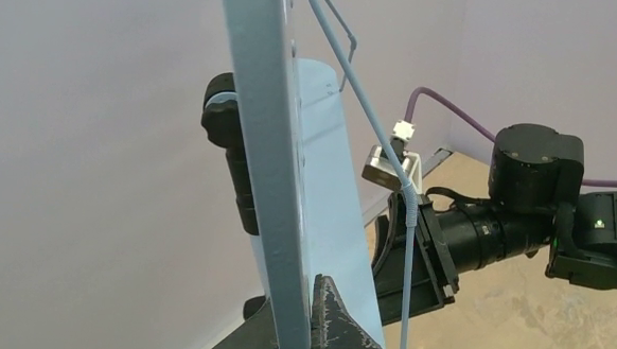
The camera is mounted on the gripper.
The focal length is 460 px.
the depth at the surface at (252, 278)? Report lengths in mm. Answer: 738
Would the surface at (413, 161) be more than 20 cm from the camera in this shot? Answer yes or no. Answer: Yes.
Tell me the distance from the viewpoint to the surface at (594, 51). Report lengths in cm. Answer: 73.5
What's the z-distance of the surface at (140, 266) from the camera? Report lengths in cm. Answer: 57.3
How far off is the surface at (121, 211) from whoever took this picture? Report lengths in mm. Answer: 526
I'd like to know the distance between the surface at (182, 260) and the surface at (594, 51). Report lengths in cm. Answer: 72.5
